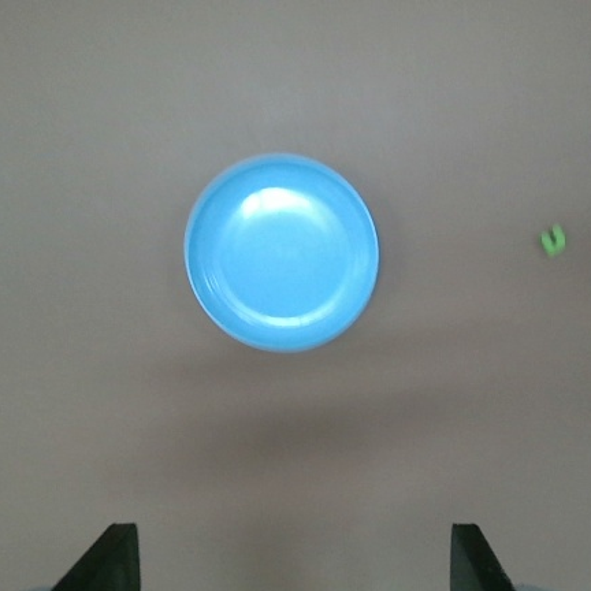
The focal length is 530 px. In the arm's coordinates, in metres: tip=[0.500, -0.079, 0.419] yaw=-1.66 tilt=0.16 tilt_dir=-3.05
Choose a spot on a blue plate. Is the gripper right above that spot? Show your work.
Blue plate: at (282, 253)
Where the gripper would land: (308, 296)
Error right in the picture ≈ -0.027 m
Error up in the picture ≈ 0.046 m
Picture right, in the arm's axes = (cos(yaw), sin(yaw)) = (cos(-1.66), sin(-1.66)) = (-0.089, -0.996)
Picture up, in the arm's axes = (-sin(yaw), cos(yaw)) = (0.996, -0.089)
Move = error right * picture right + error up * picture up = -0.027 * (-0.089, -0.996) + 0.046 * (0.996, -0.089) = (0.048, 0.023) m
Target = tip + move = (0.500, -0.079) + (0.048, 0.023) = (0.548, -0.056) m
Distance to move = sqrt(0.048^2 + 0.023^2) = 0.053 m
Lined up (within 0.02 m)? 0.053 >= 0.02, so no
